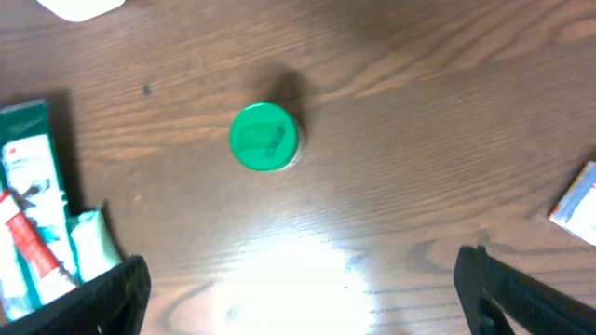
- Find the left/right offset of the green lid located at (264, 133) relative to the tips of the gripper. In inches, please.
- 1.2 in to the left.
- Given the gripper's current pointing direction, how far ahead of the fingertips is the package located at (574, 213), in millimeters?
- Something like 189 mm.
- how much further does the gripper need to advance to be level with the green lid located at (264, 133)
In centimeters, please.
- Approx. 20.1 cm.
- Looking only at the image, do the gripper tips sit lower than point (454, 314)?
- No.
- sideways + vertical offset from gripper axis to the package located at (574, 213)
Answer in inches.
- Go 11.2 in to the right and 3.9 in down.
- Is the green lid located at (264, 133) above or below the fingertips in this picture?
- The green lid located at (264, 133) appears above the fingertips in the picture.
